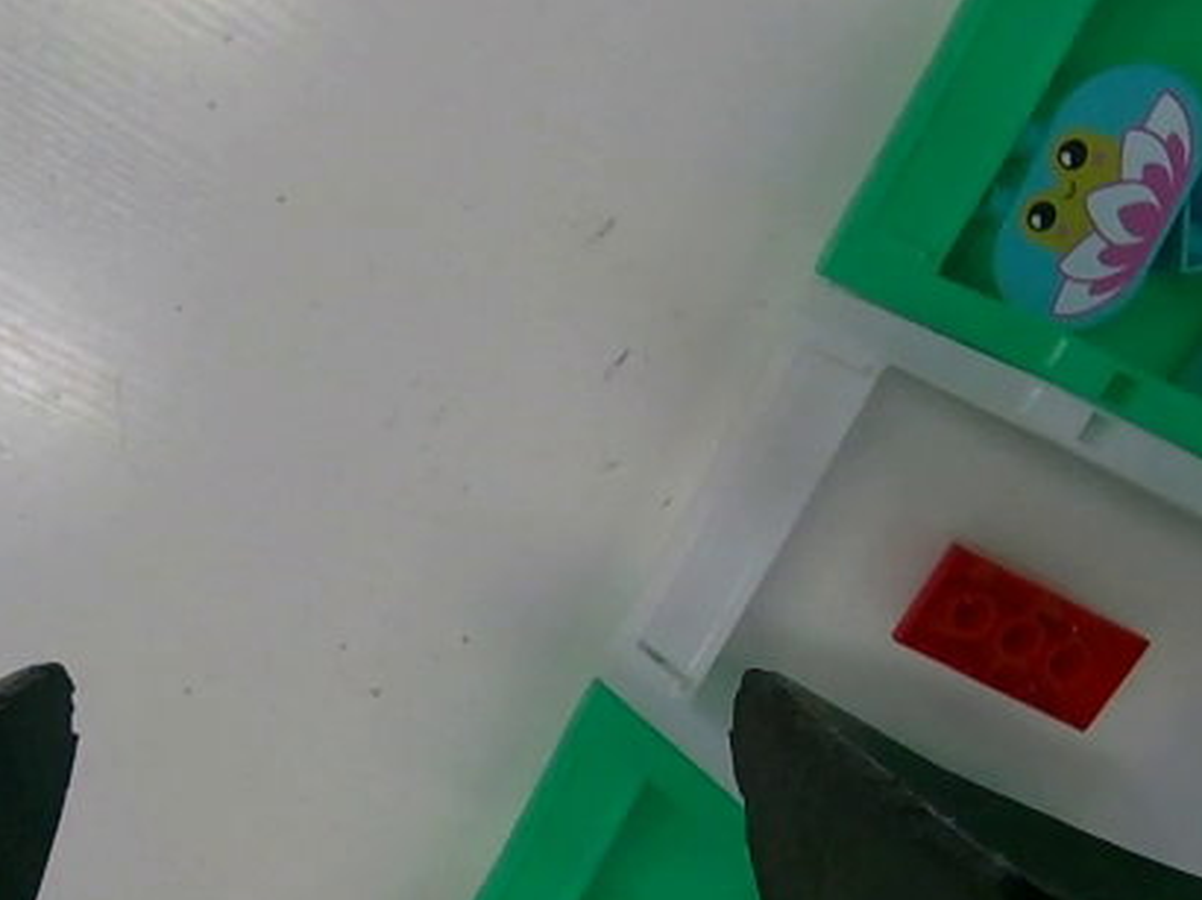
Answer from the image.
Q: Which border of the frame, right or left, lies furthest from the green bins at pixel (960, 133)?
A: left
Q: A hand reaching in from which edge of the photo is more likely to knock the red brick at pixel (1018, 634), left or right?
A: right
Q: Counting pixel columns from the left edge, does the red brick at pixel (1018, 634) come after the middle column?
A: yes
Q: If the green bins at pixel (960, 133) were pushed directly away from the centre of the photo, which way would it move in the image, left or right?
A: right
